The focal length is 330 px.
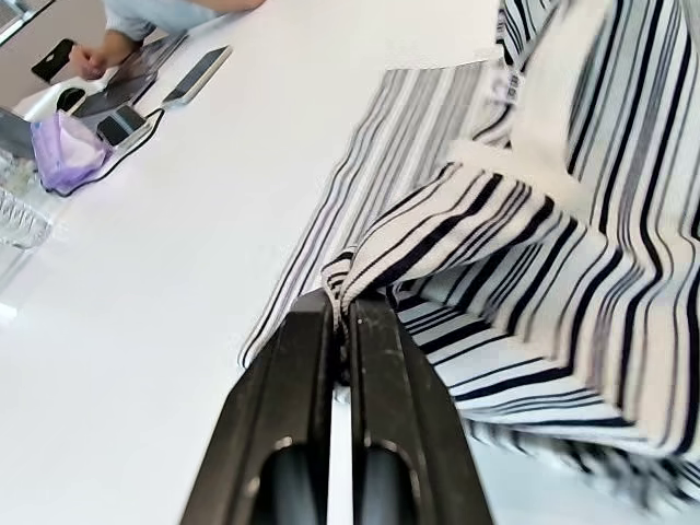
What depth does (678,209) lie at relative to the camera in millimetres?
153

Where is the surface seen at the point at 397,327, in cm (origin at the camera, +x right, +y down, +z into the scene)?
(0.9, 1.0, 7.1)

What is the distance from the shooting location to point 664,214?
153 millimetres

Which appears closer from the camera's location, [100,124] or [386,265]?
[386,265]

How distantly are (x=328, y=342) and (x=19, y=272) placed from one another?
72.4 centimetres

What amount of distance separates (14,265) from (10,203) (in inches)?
6.57

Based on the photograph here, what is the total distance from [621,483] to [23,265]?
2.574ft

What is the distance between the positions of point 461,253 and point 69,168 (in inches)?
27.98

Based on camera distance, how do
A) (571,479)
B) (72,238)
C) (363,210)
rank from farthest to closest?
(72,238) → (363,210) → (571,479)

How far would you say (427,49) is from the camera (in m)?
0.373

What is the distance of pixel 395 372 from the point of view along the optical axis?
0.200 feet

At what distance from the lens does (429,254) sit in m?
0.087

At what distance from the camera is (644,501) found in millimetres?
112

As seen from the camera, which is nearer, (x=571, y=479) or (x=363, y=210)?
(x=571, y=479)

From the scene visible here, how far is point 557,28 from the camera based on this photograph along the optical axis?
5.90 inches

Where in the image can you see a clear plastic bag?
(60, 149)

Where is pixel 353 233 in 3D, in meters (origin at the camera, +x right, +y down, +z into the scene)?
(0.000, -0.038, 0.263)

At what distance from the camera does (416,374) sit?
6.1 centimetres
